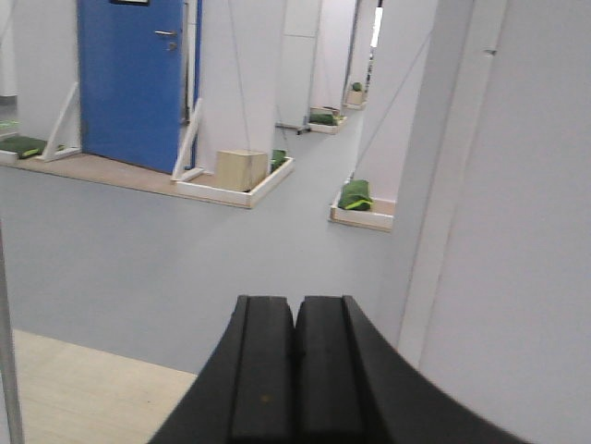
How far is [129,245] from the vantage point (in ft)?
7.513

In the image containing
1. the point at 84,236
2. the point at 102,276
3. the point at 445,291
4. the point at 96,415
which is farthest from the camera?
the point at 84,236

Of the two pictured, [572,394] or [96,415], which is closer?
[572,394]

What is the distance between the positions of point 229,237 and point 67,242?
2.620ft

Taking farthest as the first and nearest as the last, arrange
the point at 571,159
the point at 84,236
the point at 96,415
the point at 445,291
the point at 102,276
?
the point at 84,236
the point at 102,276
the point at 96,415
the point at 445,291
the point at 571,159

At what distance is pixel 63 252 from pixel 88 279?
1.055 feet

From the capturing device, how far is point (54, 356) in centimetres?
145.1

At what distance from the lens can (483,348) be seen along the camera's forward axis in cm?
52.6

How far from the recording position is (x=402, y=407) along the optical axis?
70 millimetres

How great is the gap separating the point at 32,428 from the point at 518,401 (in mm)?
1190

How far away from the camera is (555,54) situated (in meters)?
0.423

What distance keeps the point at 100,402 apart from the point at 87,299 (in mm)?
620

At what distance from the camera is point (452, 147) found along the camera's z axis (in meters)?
0.462

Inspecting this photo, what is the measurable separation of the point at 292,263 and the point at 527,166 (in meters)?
1.852

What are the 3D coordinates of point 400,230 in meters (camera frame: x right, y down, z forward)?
(0.116, 0.027, 0.496)

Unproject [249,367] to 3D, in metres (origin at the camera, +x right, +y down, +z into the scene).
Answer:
(-0.008, 0.030, 0.085)

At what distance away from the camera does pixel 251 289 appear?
1.987 metres

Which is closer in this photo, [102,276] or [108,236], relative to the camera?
[102,276]

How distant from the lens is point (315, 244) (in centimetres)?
250.3

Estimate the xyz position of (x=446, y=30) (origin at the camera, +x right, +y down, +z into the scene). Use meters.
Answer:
(0.145, -0.167, 0.437)

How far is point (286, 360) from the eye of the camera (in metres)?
0.087

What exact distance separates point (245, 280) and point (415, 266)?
63.21 inches
